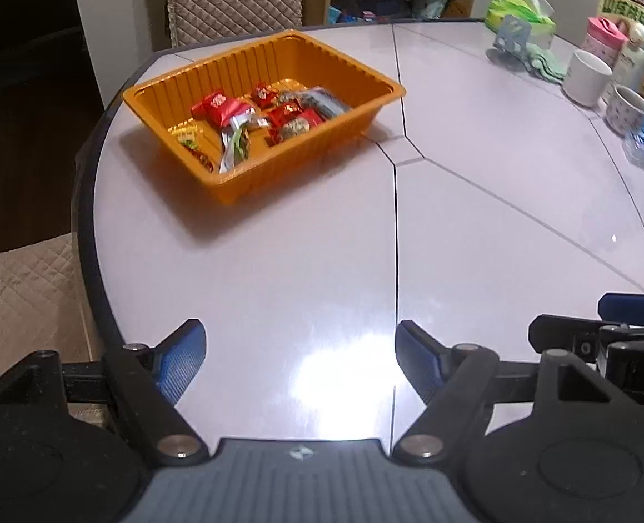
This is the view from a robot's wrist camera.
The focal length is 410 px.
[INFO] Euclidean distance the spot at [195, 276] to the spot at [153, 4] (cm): 131.2
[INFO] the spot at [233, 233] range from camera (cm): 39.9
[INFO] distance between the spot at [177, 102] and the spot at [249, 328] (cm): 30.7
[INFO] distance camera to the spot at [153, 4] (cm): 117.1
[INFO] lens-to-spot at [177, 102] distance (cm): 46.8
